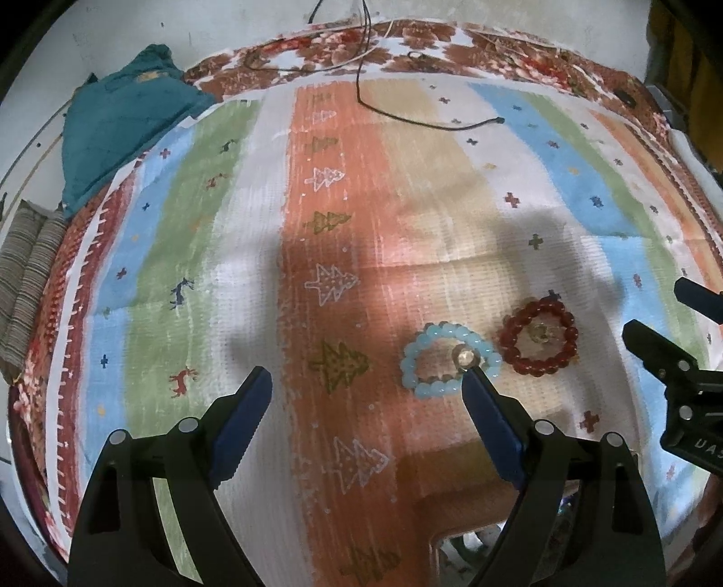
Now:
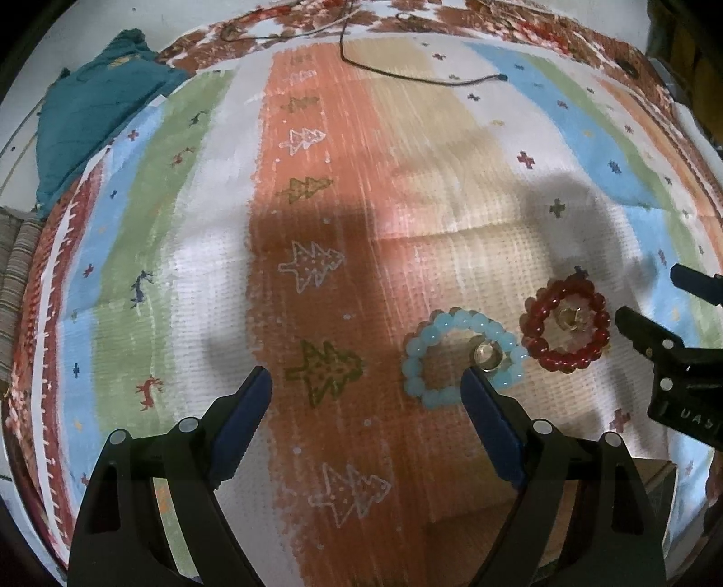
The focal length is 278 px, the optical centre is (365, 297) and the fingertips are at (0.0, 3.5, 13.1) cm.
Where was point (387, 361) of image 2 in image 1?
[388, 360]
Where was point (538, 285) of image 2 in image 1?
[515, 305]
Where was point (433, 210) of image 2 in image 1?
[430, 244]
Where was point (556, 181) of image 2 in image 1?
[537, 217]
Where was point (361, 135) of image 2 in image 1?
[373, 176]
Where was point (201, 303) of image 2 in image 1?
[238, 309]
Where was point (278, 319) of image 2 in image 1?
[303, 324]
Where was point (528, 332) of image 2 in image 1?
[503, 342]
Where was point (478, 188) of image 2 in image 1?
[468, 226]
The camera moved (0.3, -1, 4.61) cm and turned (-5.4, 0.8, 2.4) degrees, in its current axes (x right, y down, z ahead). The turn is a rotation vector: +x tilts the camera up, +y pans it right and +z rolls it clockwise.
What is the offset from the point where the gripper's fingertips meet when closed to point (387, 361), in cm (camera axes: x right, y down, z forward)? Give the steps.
Same point in image 1: (388, 360)
Lens distortion: small
Without the rotation = (388, 360) rotated by (5.4, -0.8, -2.4) degrees = (386, 332)
Shift in y = 332 − 361 = -29 px
Pixels from centre = 332 − 297 = 35 px
Depth = (focal length × move down − pixels from centre × move ahead) / shift = (278 × (-1) − 35 × 4.61) / (-29) = (-278 − 161.35) / (-29) = -439.35 / (-29) = 15.2 cm
Right of the camera = (x − centre x) × depth / focal length = (387 − 365) × 15.2 / 278 = 1.2 cm
Down from the camera = (y − centre y) × depth / focal length = (361 − 297) × 15.2 / 278 = 3.5 cm
From the fingertips = (right, down, depth) − fingertips = (1.2, 3.5, 15.2) − (0.0, 3.5, 13.1) = (1.2, 0.0, 2.1) cm
Is that point where the fingertips would close? no
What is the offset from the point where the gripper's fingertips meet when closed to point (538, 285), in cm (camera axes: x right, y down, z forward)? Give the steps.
Same point in image 1: (515, 305)
Lens distortion: too large to triangulate
Depth ≈ 16.1 cm
Right of the camera ≈ 11.6 cm
Down from the camera ≈ -0.9 cm
From the fingertips = (right, down, depth) − fingertips = (11.6, -0.9, 16.1) − (0.0, 3.5, 13.1) = (11.6, -4.4, 3.0) cm
Is that point where the fingertips would close? no
